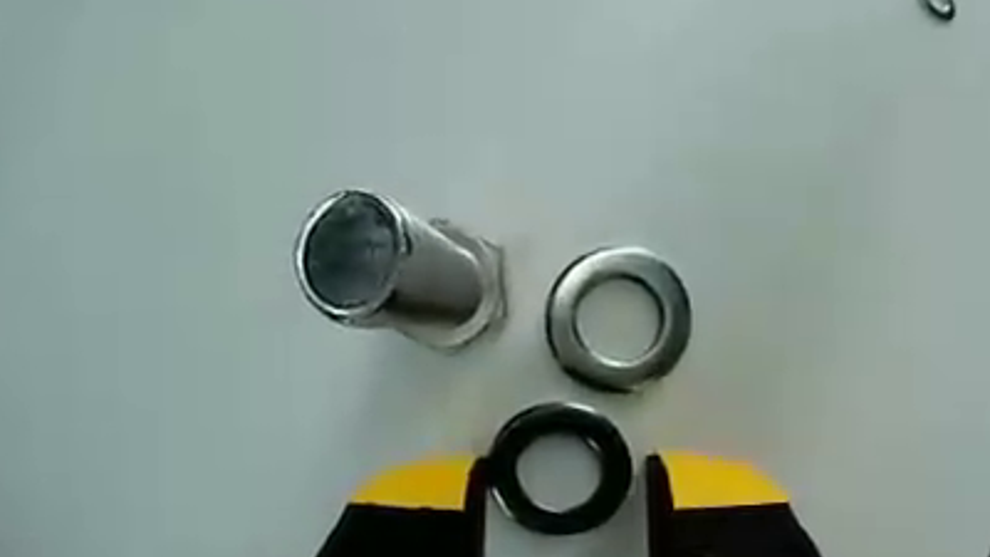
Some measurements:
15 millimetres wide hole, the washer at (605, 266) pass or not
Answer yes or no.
No
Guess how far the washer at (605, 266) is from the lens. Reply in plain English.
133 millimetres, roughly.
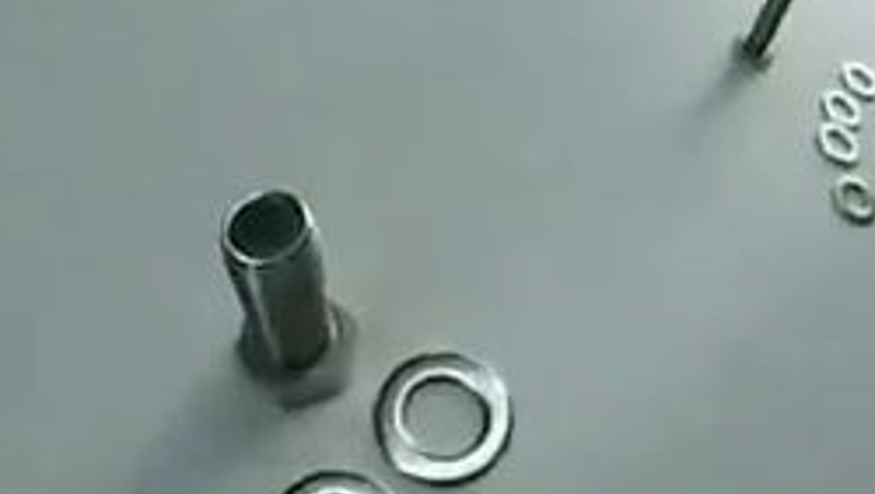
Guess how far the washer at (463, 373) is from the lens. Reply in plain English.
199 millimetres, roughly.
